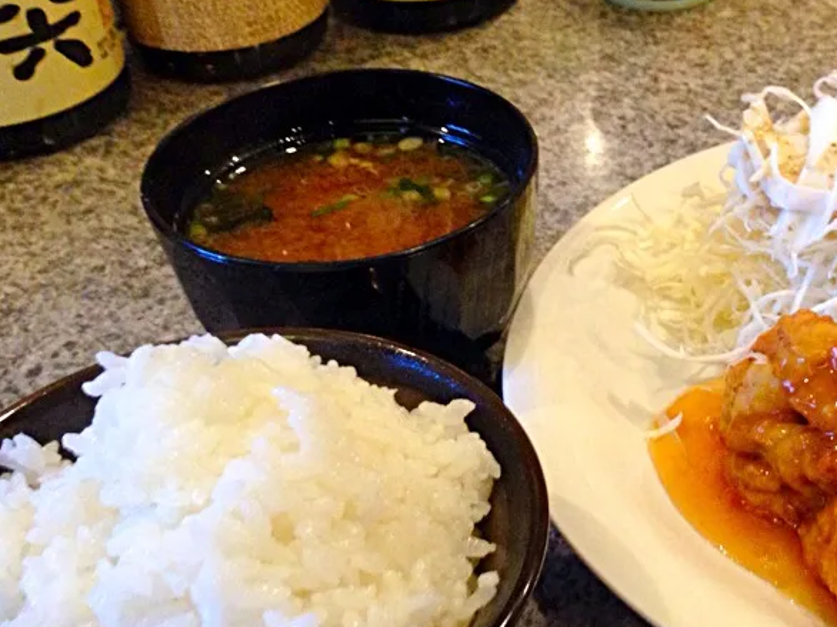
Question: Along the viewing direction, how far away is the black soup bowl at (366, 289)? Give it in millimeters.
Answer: About 366 mm from the camera.

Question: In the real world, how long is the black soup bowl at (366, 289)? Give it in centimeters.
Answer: 9.8 cm or so.

